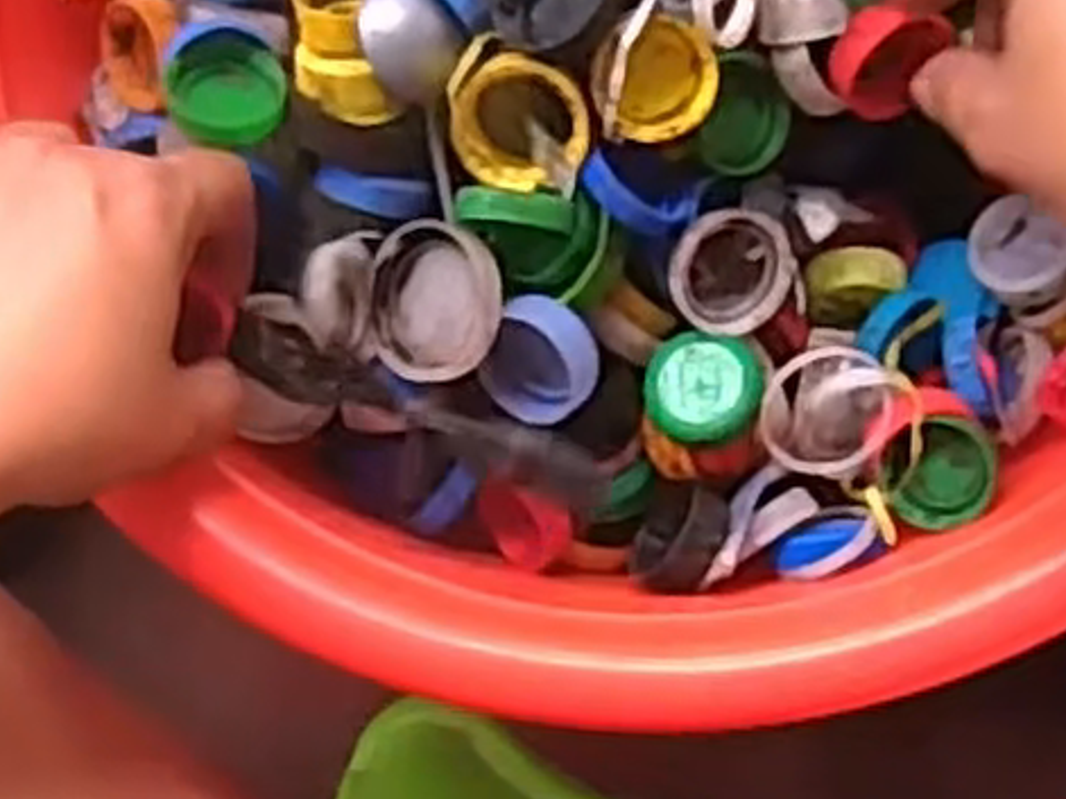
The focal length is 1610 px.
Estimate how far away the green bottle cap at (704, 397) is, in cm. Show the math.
Edge pixels: (642, 390), (764, 390)
Physical size: about 3.2 cm
Size in the image = 764 - 642 = 122 px
Distance = focal length * physical size / size in the image = 1610 * 3.2 / 122 = 42.2 cm
